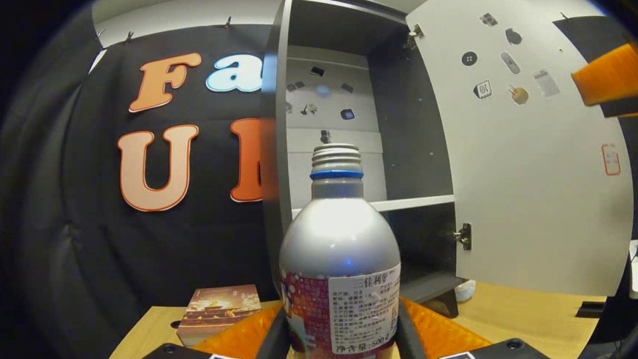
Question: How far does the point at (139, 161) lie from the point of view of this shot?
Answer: It's about 62.8 centimetres away.

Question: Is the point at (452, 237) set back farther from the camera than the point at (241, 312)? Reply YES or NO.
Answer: YES

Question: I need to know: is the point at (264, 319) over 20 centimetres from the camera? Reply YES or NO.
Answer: NO

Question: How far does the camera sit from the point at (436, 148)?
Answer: It's 48.7 centimetres away.

